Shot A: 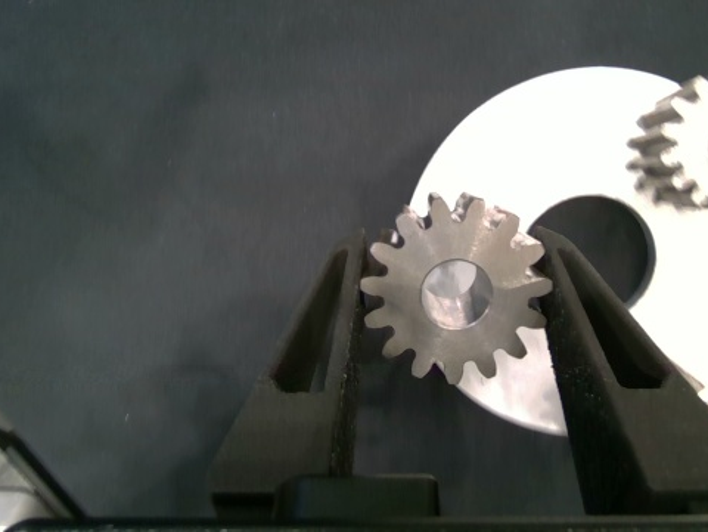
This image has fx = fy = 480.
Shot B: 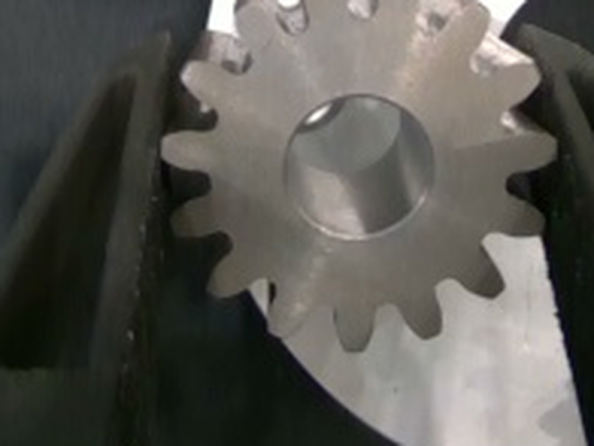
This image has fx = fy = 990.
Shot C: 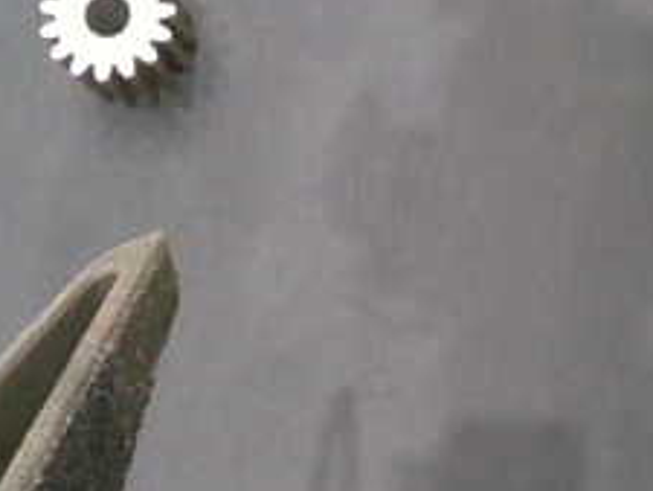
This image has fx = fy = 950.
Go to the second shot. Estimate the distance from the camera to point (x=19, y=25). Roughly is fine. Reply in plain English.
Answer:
The photo places point (x=19, y=25) at a depth of 157 millimeters.
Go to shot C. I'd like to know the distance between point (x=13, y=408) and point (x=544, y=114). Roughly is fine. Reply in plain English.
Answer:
The segment joining point (x=13, y=408) and point (x=544, y=114) has a length of 241 millimeters.
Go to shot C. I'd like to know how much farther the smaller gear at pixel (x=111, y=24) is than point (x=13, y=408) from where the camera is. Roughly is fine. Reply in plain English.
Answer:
Behind point (x=13, y=408), at a greater camera distance, sits the smaller gear at pixel (x=111, y=24), by 217 millimeters.
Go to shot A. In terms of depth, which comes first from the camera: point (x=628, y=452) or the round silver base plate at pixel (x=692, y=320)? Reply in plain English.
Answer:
Of point (x=628, y=452) and the round silver base plate at pixel (x=692, y=320), the camera is closer to point (x=628, y=452).
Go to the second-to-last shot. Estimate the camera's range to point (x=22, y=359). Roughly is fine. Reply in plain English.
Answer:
The photo places point (x=22, y=359) at a depth of 82 millimeters.
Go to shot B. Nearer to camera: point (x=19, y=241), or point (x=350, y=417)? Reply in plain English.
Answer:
Between point (x=19, y=241) and point (x=350, y=417), the lens is nearest to point (x=19, y=241).
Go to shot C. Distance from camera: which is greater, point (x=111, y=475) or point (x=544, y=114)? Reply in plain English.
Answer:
Of point (x=111, y=475) and point (x=544, y=114), the one farther from the camera is point (x=544, y=114).
